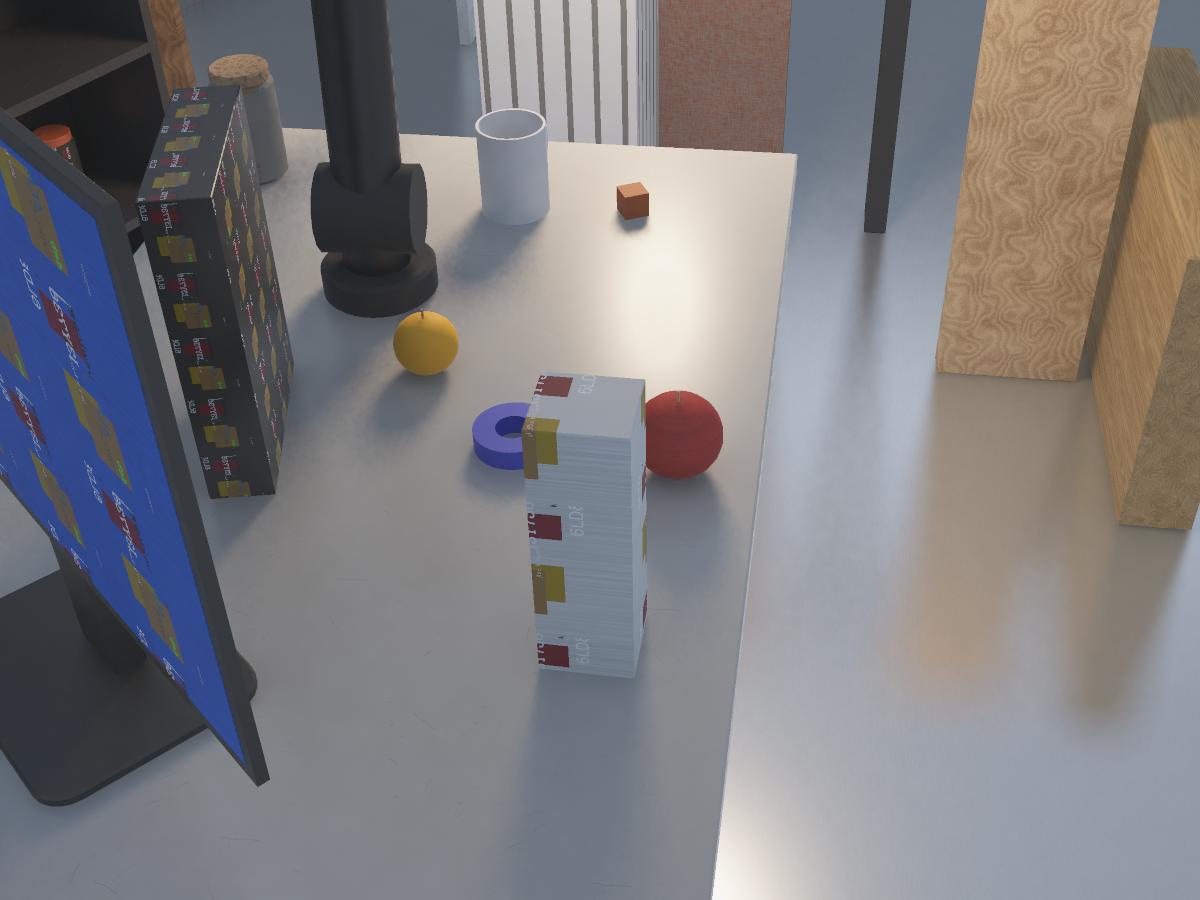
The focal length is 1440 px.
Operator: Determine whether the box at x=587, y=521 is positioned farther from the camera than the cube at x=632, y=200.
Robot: No.
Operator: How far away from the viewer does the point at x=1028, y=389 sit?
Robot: About 2.88 m.
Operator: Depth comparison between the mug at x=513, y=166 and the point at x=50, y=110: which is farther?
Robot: Looks like the point at x=50, y=110.
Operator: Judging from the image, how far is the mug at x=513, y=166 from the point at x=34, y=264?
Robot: About 0.88 m apart.
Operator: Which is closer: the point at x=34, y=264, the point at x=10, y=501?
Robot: The point at x=34, y=264 is closest.
